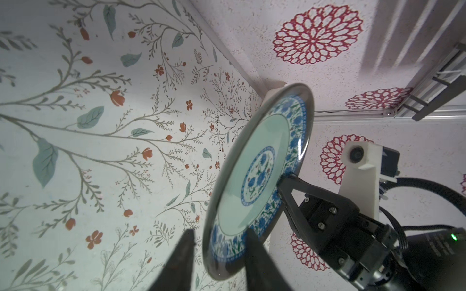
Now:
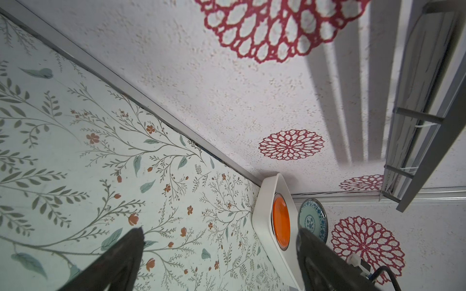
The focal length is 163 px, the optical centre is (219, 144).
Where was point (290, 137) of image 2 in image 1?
[320, 21]
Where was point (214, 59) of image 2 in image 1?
out of view
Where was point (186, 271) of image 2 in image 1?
[187, 166]
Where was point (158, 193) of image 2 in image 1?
[148, 73]
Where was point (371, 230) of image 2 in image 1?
hidden
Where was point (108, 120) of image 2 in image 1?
out of view
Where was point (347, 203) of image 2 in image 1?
[346, 122]
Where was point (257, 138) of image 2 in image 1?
[275, 23]
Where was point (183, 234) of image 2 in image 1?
[182, 130]
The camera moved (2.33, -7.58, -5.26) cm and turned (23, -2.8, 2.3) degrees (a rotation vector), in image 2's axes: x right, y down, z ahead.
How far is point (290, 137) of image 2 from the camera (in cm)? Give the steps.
Match in image 1: (320, 21)
Lens distortion: small, but non-square pixels can throw off triangulation
Depth ≈ 42.6 cm
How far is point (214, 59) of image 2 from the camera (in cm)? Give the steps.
Match in image 1: out of view, so can't triangulate
Depth ≈ 26.2 cm
